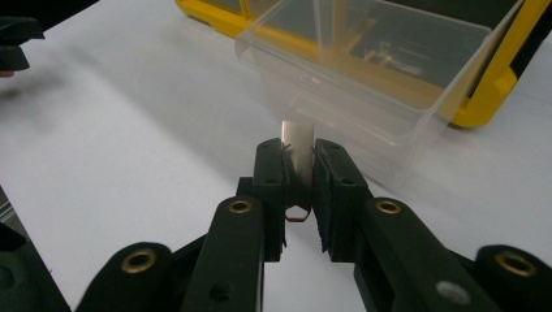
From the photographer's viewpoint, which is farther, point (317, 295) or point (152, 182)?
point (152, 182)

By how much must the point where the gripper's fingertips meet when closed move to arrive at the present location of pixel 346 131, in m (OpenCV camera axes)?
(0.036, -0.021, 0.065)

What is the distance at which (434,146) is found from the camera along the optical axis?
0.732 feet

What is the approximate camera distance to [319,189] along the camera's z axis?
91 millimetres

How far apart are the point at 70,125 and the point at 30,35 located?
12.6 centimetres

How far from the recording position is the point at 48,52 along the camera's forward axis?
1.324 ft

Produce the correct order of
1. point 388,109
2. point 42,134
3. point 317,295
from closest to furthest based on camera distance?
point 388,109, point 317,295, point 42,134

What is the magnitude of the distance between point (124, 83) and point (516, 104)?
0.394 metres

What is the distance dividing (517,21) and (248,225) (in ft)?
0.593

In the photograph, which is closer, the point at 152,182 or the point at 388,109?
the point at 388,109

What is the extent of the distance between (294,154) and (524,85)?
0.254 meters

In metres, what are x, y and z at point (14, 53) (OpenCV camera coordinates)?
(-0.252, -0.099, 0.273)

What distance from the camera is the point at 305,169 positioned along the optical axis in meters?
0.101

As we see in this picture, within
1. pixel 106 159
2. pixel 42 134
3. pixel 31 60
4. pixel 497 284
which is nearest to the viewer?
pixel 497 284

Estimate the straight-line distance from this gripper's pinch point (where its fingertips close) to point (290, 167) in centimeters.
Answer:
1.2

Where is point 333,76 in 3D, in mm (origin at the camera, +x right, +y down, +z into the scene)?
(28, -38, 135)

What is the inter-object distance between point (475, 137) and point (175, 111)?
0.274 meters

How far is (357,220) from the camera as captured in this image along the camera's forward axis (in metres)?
0.078

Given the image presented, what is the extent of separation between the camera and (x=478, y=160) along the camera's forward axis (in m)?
0.211

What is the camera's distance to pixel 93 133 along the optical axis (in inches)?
11.59

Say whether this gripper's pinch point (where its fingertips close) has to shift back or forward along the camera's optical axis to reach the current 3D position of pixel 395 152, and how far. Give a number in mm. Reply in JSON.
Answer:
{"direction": "forward", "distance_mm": 50}

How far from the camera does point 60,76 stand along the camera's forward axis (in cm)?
36.5

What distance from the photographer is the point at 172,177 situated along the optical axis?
248 mm

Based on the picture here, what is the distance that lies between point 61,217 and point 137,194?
6.8cm

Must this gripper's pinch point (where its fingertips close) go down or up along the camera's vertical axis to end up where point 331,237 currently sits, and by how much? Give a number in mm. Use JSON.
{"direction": "down", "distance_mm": 17}

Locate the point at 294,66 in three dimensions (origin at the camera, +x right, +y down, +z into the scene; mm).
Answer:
(10, -46, 148)

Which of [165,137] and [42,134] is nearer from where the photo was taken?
[165,137]
